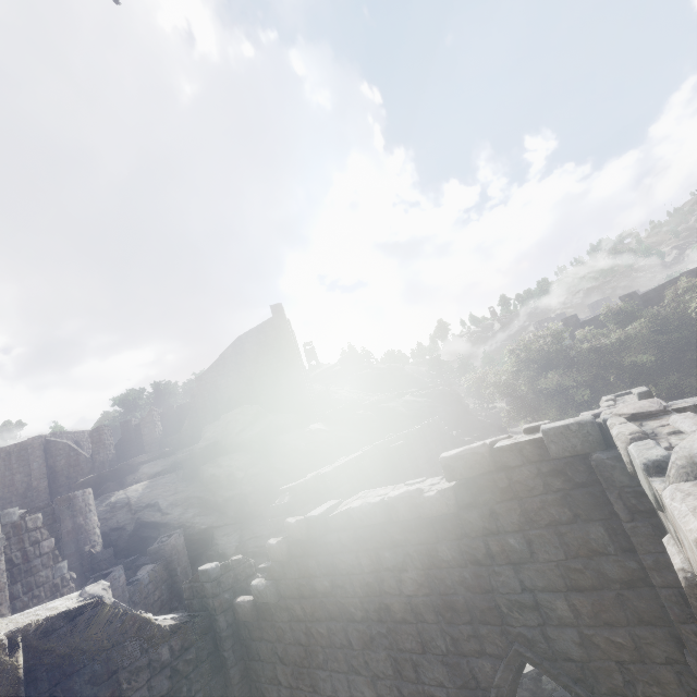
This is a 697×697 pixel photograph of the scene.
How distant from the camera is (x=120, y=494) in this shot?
24906 millimetres

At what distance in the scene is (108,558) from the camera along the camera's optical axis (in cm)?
1970

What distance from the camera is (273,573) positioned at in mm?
7492

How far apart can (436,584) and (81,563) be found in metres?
22.4

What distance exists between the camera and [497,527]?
5117 millimetres

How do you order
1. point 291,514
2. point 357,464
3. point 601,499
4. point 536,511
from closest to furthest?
point 601,499 < point 536,511 < point 291,514 < point 357,464

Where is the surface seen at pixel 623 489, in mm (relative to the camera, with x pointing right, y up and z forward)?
(3149, -1615, 3990)

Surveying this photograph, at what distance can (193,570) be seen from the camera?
22.1 meters

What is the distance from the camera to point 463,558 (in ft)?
17.6

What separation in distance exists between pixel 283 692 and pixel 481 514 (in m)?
6.15

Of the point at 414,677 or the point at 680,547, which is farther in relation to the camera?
the point at 414,677

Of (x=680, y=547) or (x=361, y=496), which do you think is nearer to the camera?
(x=680, y=547)

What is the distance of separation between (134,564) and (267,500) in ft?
26.5

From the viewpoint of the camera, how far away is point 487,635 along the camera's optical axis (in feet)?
17.0

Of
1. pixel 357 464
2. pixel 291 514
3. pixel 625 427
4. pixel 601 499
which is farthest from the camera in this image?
pixel 357 464

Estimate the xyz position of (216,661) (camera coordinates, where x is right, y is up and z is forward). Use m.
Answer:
(-2.98, -7.06, 7.86)

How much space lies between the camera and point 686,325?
22281 mm

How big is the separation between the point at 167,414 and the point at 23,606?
92.9 feet

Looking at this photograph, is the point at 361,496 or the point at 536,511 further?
the point at 361,496

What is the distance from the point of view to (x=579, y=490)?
4.54m

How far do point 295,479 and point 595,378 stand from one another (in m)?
22.0

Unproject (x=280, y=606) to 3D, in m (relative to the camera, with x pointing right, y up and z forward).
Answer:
(-1.45, -5.49, 7.43)

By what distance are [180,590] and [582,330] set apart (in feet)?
103
